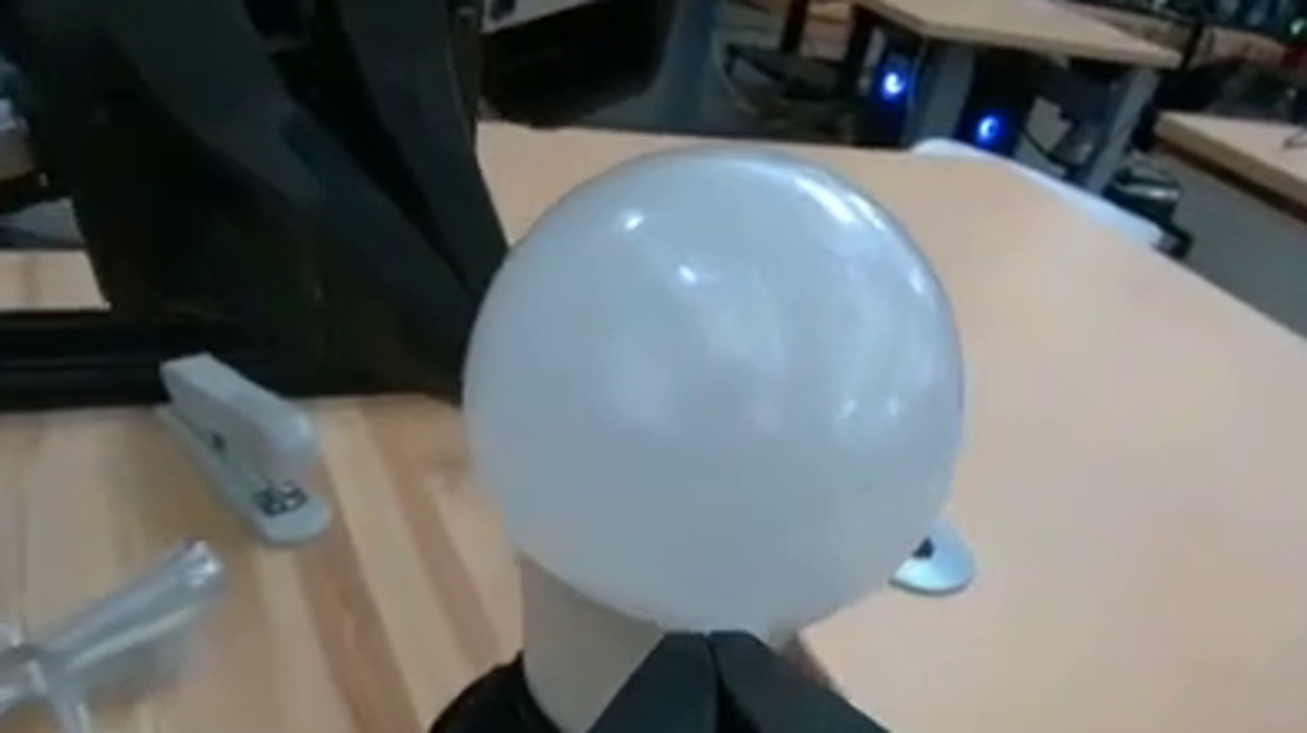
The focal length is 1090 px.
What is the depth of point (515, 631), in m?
0.478
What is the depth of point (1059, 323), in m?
0.894
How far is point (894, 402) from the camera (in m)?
0.119
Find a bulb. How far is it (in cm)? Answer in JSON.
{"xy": [714, 349], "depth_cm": 11.6}
